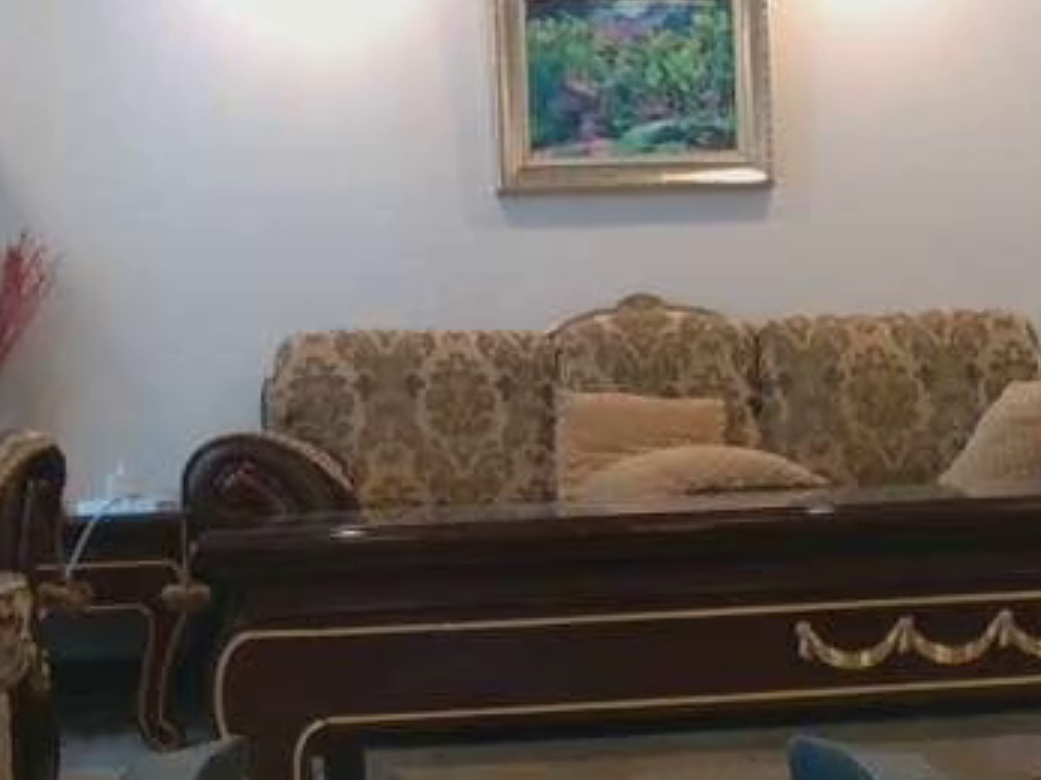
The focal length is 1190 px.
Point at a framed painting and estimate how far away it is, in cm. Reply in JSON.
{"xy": [631, 73], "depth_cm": 347.2}
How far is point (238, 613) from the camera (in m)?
1.24
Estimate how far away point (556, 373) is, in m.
3.20
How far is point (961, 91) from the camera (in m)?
3.54
